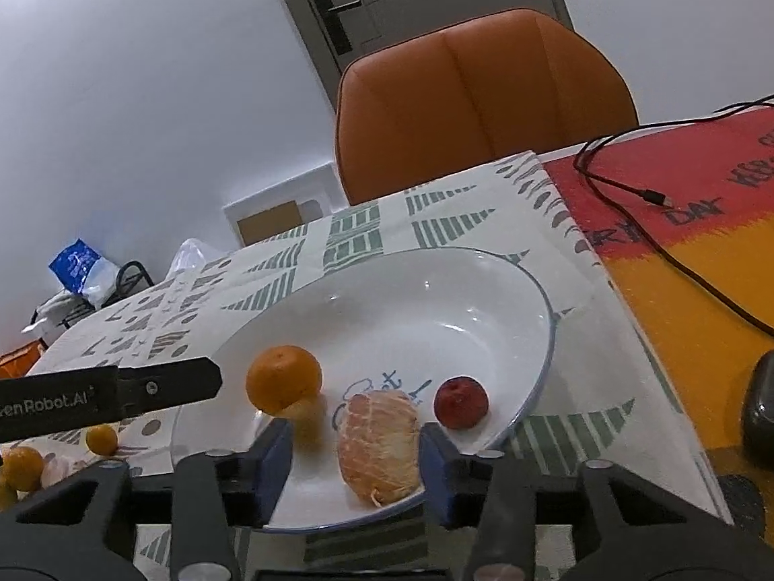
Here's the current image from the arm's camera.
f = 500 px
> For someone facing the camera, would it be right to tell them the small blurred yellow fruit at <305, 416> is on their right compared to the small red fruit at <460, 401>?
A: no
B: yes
B
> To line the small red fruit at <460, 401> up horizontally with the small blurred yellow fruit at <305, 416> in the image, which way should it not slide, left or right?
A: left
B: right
B
